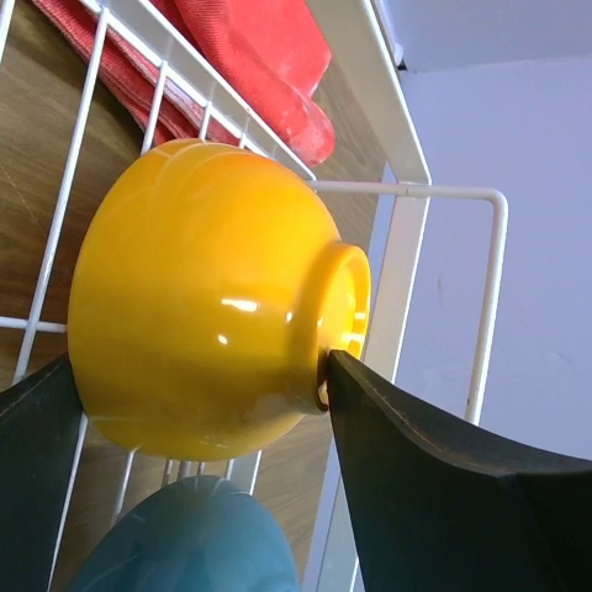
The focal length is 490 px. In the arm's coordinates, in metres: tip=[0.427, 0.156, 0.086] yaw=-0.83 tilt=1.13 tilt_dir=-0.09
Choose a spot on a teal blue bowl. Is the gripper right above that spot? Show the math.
Teal blue bowl: pixel (201, 535)
Spot straight below the gripper: (205, 362)
Error right in the picture ≈ -0.002 m
Error up in the picture ≈ -0.062 m
Picture right, in the arm's axes = (cos(yaw), sin(yaw)) = (cos(-0.83), sin(-0.83)) = (0.675, -0.738)
Picture up, in the arm's axes = (-sin(yaw), cos(yaw)) = (0.738, 0.675)
Move = error right × picture right + error up × picture up = -0.002 × (0.675, -0.738) + (-0.062) × (0.738, 0.675) = (-0.047, -0.040) m
New position = tip + move = (0.427, 0.156) + (-0.047, -0.040) = (0.380, 0.116) m
Distance to move = √((-0.047)² + (-0.040)²) = 0.062 m
Lined up (within 0.02 m)? 0.062 ≥ 0.02, so no
